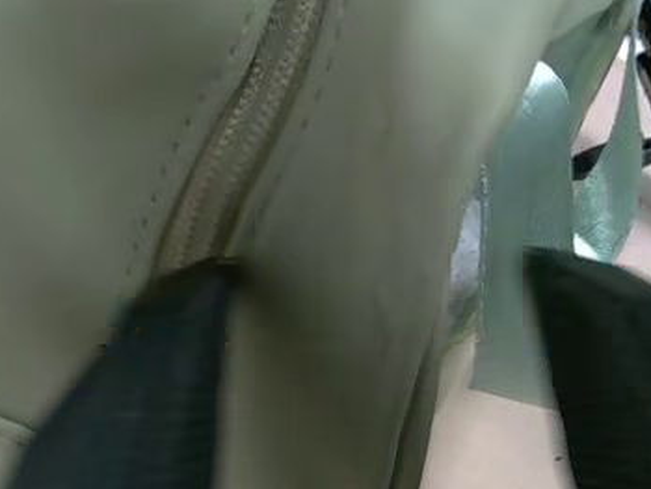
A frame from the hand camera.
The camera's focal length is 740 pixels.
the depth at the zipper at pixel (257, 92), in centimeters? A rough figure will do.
9
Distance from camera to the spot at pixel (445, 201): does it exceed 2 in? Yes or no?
Yes.
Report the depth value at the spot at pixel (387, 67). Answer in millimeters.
88
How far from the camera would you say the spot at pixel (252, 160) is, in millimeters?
96
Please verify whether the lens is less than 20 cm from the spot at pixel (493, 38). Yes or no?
Yes.
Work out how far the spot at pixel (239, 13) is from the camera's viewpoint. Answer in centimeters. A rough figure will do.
9
